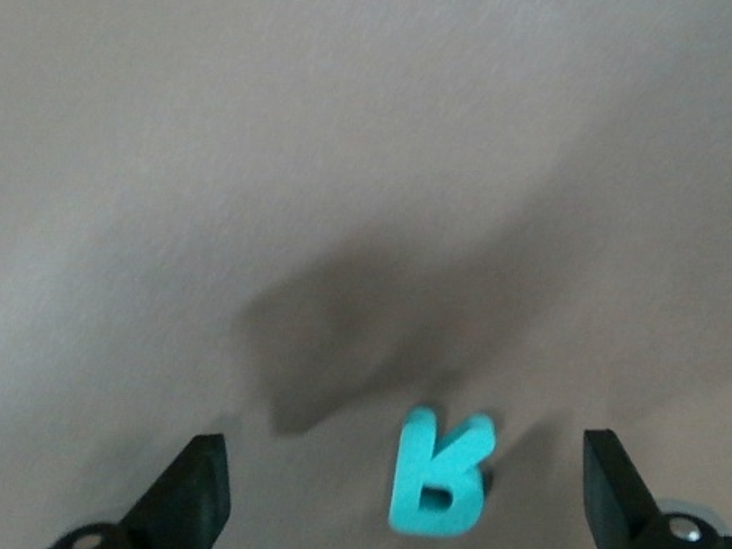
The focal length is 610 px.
Question: Please check if the teal R-like letter @ (440,473)'s width goes beyond 10 millimetres. True or false?
Answer: true

Question: distance camera the teal R-like letter @ (440,473)
[millimetres] A rough figure will do. Digits only.
Answer: 163

